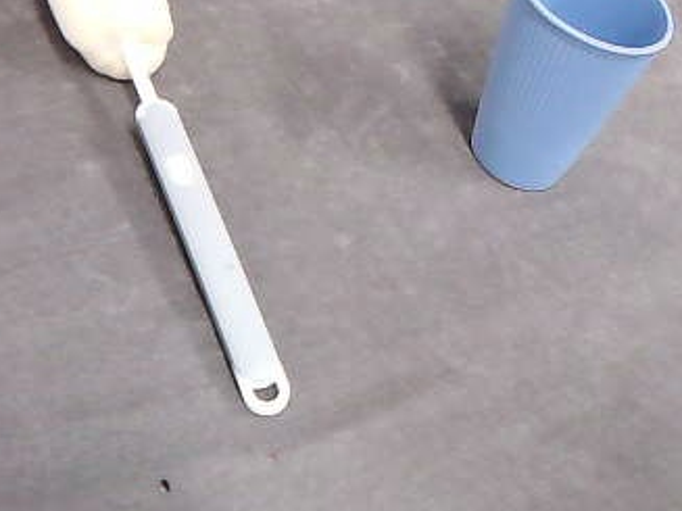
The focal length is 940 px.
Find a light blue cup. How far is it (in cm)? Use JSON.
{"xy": [595, 44], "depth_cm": 44.4}
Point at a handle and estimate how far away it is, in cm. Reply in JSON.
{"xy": [251, 355], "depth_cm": 39.0}
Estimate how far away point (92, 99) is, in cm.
45.8
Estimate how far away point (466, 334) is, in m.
0.456
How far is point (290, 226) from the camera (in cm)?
45.5
